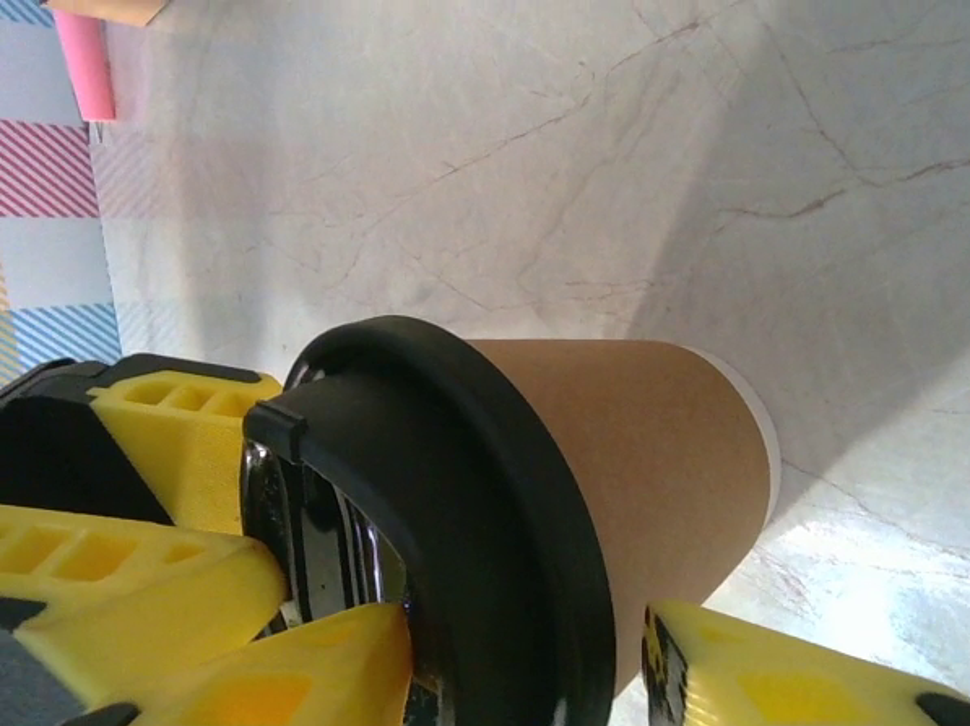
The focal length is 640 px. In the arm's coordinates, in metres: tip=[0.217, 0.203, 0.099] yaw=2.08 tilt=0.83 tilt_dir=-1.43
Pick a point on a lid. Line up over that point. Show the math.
Lid: pixel (488, 538)
Spot straight below the gripper: (522, 632)
Offset right in the image ≈ 0.000 m
Offset up in the image ≈ 0.016 m
Image right, in the arm's axes = (cos(yaw), sin(yaw)) = (cos(2.08), sin(2.08)) = (-0.487, 0.873)
Image up, in the arm's axes = (-sin(yaw), cos(yaw)) = (-0.873, -0.487)
Move = offset right · image right + offset up · image up = 0.000 · (-0.487, 0.873) + 0.016 · (-0.873, -0.487) = (-0.014, -0.008) m
Target = tip + move = (0.217, 0.203) + (-0.014, -0.008) = (0.203, 0.195) m
Length of the move = √((-0.014)² + (-0.008)²) = 0.016 m
Lined up to begin with (within 0.02 m)? 0.016 < 0.02, so yes
